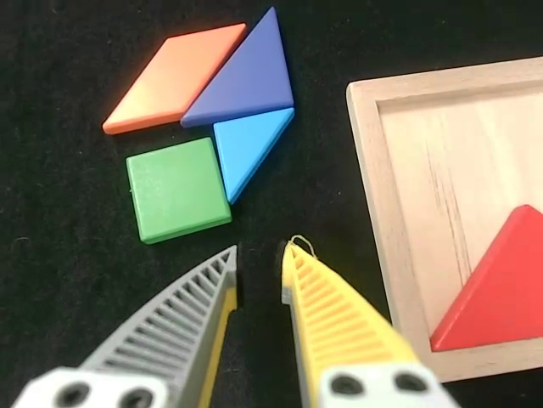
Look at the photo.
How far would I have to move to get from the orange parallelogram at pixel column 174, row 76 to the dark blue triangle at pixel column 247, row 76 in a straight line (inches)?
1.2 inches
Would you mind estimating how wide the green square at pixel column 179, row 189 is (inches)?
1.3 inches
